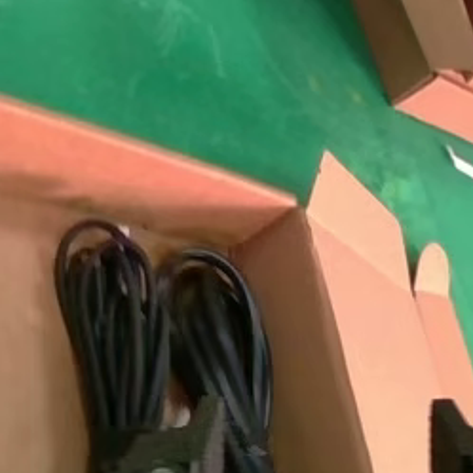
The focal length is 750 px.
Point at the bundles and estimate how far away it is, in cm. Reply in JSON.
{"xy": [160, 333], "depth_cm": 29.2}
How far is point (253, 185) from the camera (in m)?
0.350
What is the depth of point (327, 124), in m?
0.545
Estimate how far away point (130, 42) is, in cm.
42.3
